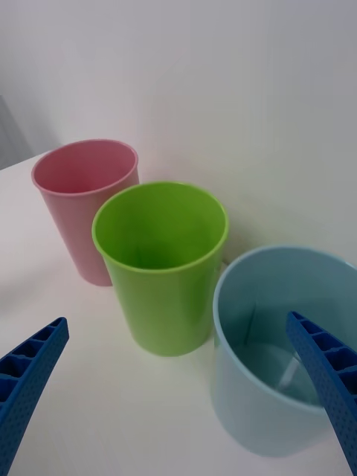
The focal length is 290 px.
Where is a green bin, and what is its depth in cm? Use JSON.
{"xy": [160, 275], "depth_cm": 30.4}
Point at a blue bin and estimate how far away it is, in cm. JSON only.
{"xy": [257, 394], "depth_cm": 23.1}
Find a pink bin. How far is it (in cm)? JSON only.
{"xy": [83, 198], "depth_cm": 40.0}
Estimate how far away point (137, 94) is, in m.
0.532
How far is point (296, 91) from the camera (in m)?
0.322
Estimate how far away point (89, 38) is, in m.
0.558
